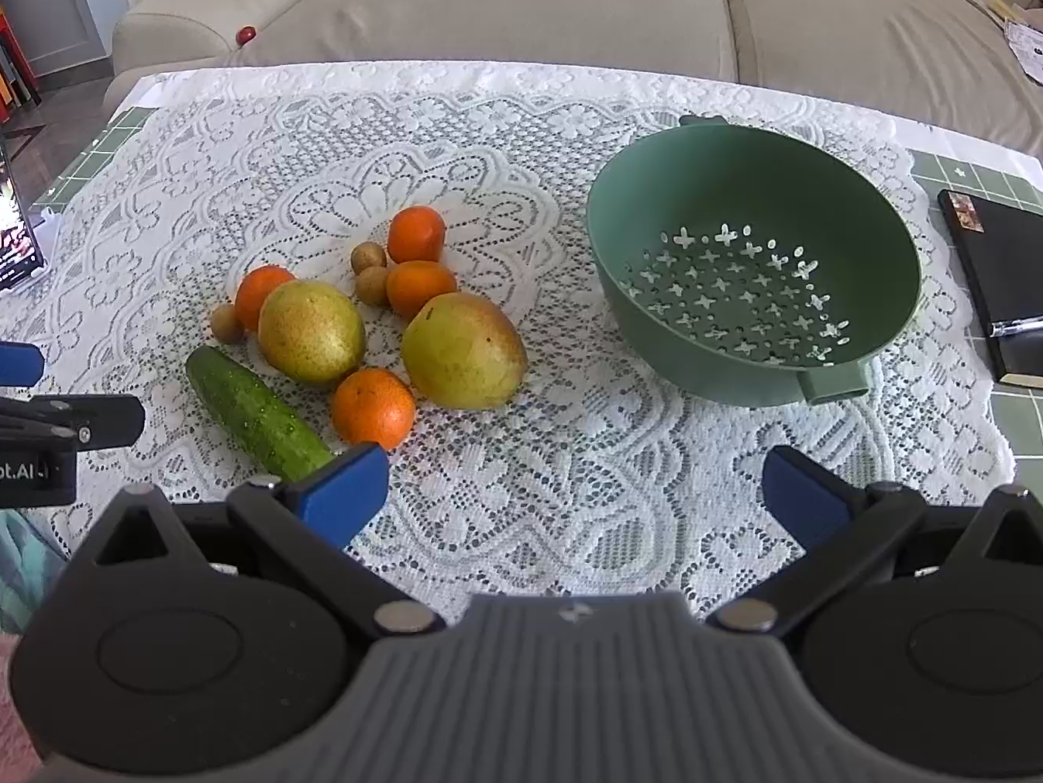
Is the fruit at [462, 353]'s width under 10 centimetres? Reply YES or NO.
=> YES
Work out which of the green colander and the cucumber is closer to the camera. Answer in a sentence.
=> In this photo, of the green colander and the cucumber, the one closer to the camera is the cucumber.
Work out how far the black notebook at [1018, 269] is from the camera's viewpoint. (in cm) Answer in a sentence.
=> The z-distance from the camera to the black notebook at [1018, 269] is 38.6 centimetres.
